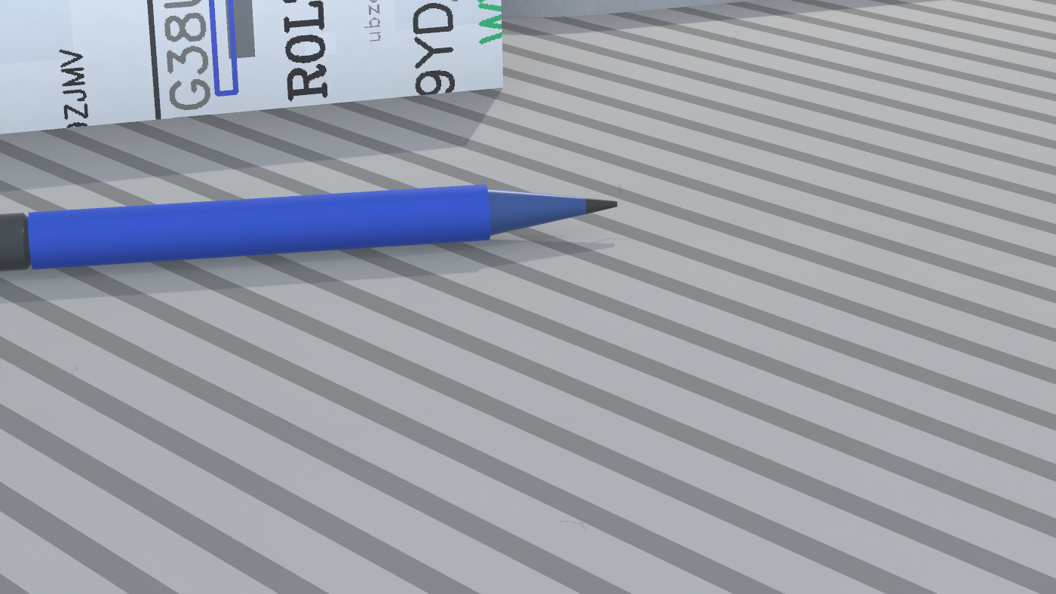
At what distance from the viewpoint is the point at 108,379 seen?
1.259 feet

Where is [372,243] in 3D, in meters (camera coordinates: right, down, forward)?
(-0.028, -0.010, 0.439)

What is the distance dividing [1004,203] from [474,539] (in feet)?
0.561

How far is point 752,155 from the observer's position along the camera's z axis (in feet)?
1.615

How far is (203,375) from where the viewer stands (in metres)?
0.384

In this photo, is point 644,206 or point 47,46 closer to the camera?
point 644,206

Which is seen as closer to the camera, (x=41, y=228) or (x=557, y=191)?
(x=41, y=228)

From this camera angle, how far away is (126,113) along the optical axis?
0.524m

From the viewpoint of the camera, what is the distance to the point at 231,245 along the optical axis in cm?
43.4

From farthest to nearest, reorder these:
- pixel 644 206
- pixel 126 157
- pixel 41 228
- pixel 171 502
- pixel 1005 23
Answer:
pixel 1005 23
pixel 126 157
pixel 644 206
pixel 41 228
pixel 171 502

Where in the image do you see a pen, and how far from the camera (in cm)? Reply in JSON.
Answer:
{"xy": [275, 225], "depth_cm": 43.4}

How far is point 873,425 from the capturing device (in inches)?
14.19

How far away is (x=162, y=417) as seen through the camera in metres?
0.368

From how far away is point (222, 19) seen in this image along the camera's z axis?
0.523m

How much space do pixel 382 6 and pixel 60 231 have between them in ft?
0.411

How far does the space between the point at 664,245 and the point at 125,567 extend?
0.489ft

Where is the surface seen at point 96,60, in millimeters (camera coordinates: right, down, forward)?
(-91, -50, 519)

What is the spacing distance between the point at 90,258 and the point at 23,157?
78mm
